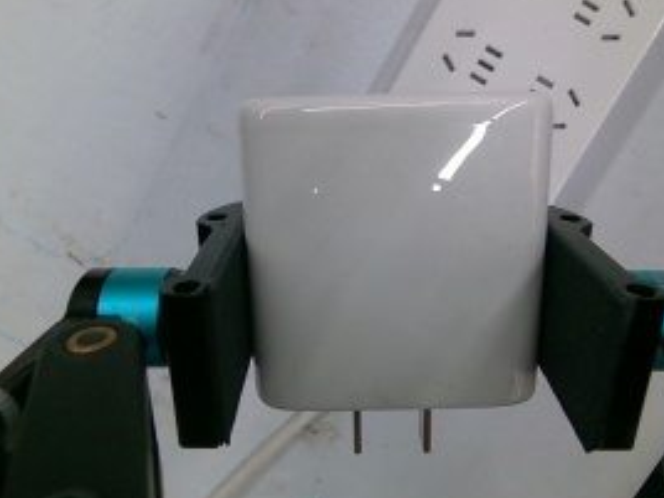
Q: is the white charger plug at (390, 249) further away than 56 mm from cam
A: yes
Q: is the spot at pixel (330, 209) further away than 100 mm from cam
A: no
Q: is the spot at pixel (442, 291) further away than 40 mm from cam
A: yes
